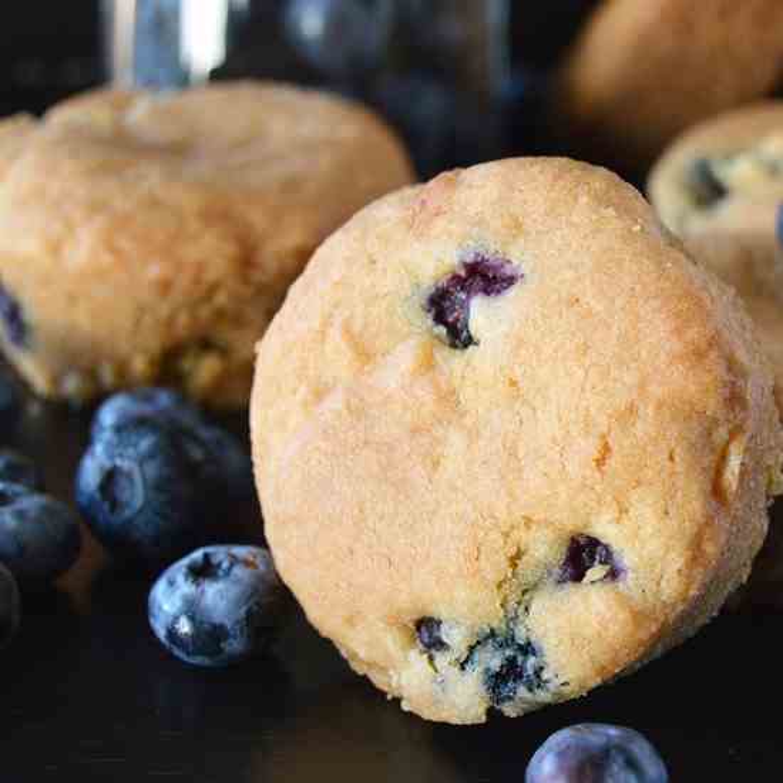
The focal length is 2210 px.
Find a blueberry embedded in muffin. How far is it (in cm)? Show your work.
Position in the image: (466, 291)
Edges: (437, 329), (501, 258)
Apparent size = sqrt((501 - 437)^2 + (329 - 258)^2) = 96 px
Real size ≈ 1.1 cm
Distance from the camera = focal length * real size / apparent size = 2210 * 1.1 / 96 = 25.3 cm
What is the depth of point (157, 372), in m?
0.345
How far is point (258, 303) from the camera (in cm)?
34.4
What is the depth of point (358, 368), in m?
0.257
